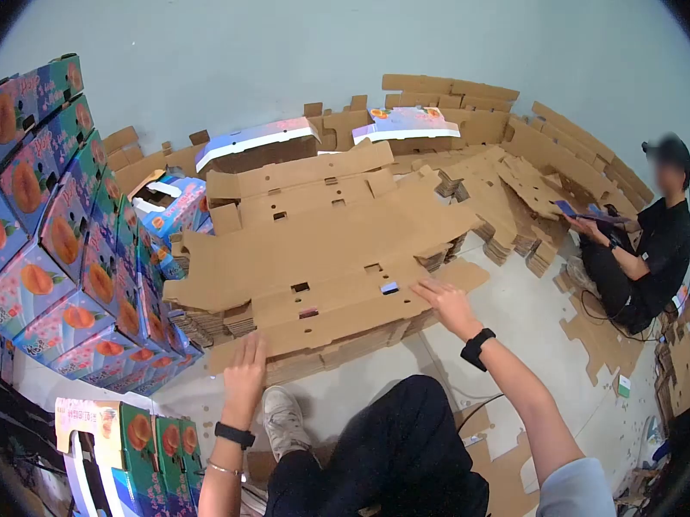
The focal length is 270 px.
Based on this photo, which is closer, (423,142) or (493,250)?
(493,250)

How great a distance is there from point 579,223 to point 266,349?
1.113m

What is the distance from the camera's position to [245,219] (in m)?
0.719

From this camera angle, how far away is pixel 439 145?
4.173 feet

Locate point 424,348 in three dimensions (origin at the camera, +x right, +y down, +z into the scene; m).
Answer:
(0.214, 0.245, 0.666)

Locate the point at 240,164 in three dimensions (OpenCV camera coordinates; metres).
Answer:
(-0.453, -0.403, 1.032)

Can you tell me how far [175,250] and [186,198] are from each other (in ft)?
0.670

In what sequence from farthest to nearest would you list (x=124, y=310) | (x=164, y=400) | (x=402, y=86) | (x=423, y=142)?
(x=423, y=142)
(x=402, y=86)
(x=164, y=400)
(x=124, y=310)

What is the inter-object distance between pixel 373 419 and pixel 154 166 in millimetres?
1186

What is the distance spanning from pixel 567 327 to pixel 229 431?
1026 mm

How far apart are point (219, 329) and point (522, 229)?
43.72 inches

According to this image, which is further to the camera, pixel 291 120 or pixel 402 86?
pixel 402 86

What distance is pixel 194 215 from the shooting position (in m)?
0.741

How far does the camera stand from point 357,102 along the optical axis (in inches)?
40.65

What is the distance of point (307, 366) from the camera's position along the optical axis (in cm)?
54.7

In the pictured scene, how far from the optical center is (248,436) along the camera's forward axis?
1.042 ft

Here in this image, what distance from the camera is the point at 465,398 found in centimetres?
56.9

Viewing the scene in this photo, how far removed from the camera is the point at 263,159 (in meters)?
1.062

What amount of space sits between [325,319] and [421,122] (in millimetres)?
1034

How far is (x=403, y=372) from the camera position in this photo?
0.620m

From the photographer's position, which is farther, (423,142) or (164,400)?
(423,142)

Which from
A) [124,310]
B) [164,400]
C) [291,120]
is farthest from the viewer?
[291,120]

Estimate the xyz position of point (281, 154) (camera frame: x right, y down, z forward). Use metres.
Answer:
(-0.281, -0.459, 1.081)
